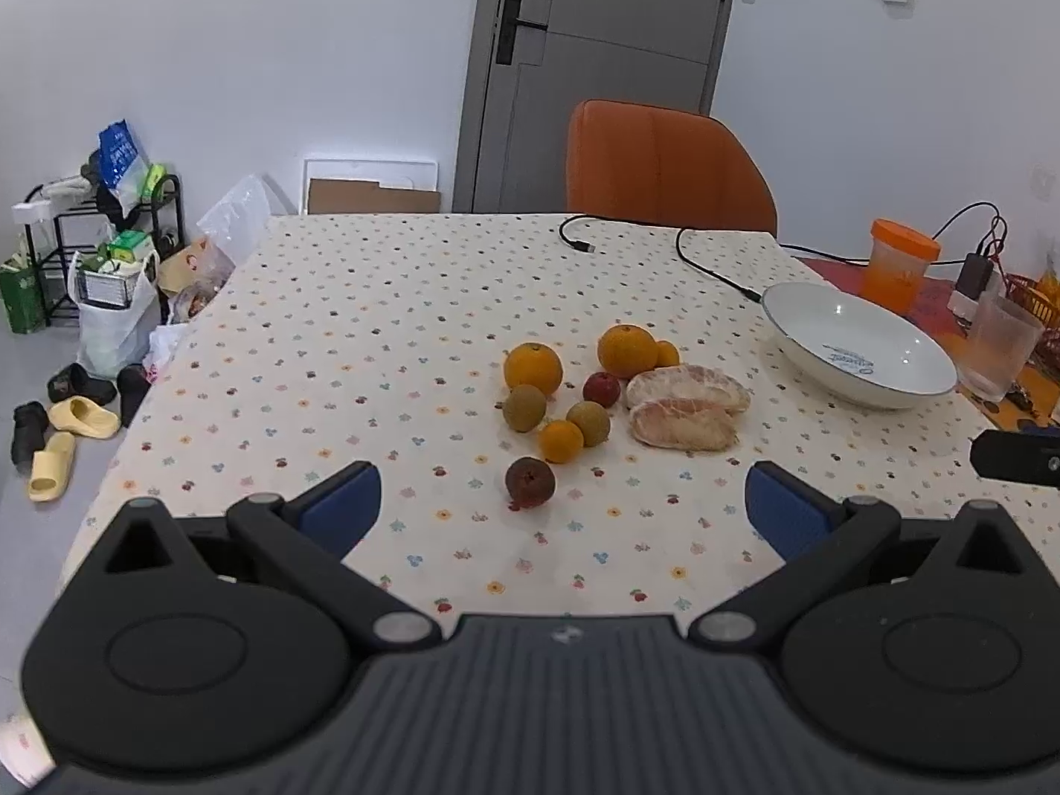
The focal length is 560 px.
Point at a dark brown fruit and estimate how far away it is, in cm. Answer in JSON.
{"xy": [528, 480], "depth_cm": 27.7}
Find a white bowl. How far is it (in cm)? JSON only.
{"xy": [855, 346], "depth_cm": 51.9}
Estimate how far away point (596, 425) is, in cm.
32.9
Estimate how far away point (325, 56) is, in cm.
152.1
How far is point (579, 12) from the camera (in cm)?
165.5
